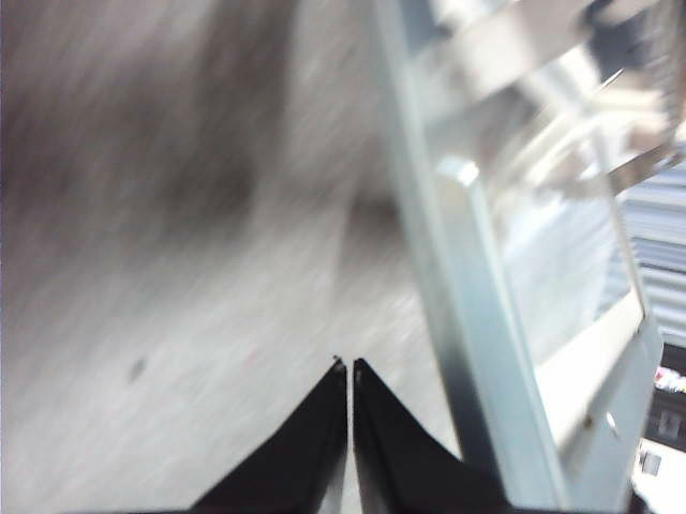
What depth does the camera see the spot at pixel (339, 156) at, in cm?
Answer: 18.9 centimetres.
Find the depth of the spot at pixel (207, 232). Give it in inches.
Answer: 5.7 inches.
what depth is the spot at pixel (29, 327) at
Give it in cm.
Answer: 11.2 centimetres.
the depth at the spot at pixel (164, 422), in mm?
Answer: 148 millimetres.
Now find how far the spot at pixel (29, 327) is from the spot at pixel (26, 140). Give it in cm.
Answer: 4.2 centimetres.
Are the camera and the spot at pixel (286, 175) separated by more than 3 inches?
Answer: Yes.
